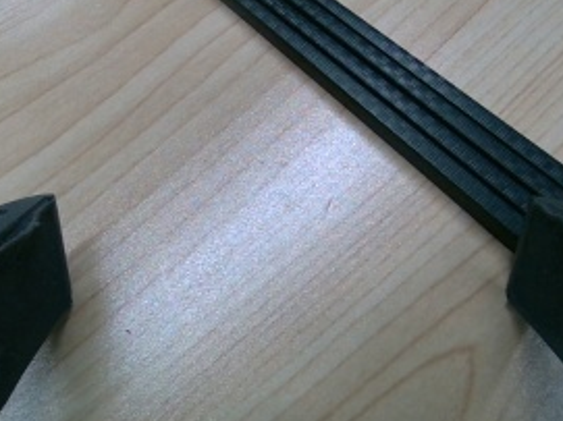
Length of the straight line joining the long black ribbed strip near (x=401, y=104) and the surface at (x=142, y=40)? ~7.0 centimetres.
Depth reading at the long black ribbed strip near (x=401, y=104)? ~11.1 centimetres.
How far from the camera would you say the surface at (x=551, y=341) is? ~7.8 centimetres.
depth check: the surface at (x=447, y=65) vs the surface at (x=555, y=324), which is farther The surface at (x=447, y=65).
